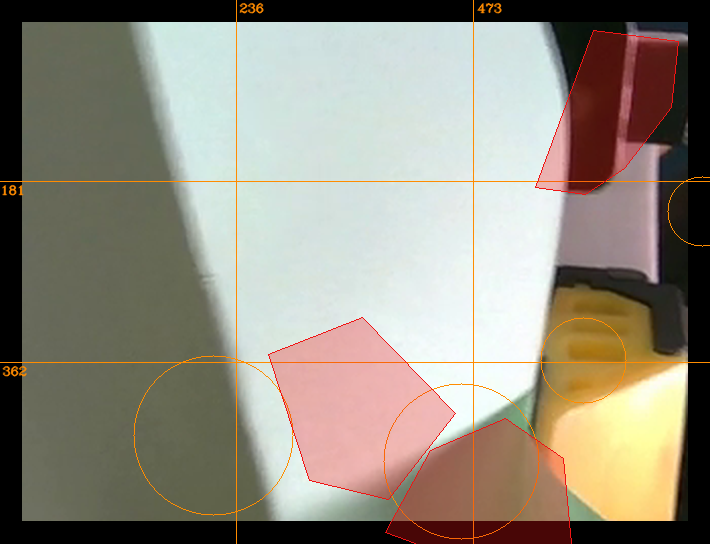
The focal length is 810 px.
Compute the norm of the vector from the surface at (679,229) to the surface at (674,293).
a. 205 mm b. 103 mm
b.
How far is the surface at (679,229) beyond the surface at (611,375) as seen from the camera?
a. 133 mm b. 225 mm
a.
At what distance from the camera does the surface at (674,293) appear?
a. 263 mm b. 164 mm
b.
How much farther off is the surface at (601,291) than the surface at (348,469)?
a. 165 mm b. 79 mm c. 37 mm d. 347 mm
b.
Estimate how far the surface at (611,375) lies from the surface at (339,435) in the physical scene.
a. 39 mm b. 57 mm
b.
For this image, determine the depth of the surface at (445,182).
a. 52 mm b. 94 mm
b.
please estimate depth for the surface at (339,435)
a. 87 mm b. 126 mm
a.
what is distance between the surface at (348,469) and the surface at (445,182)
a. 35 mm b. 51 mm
a.
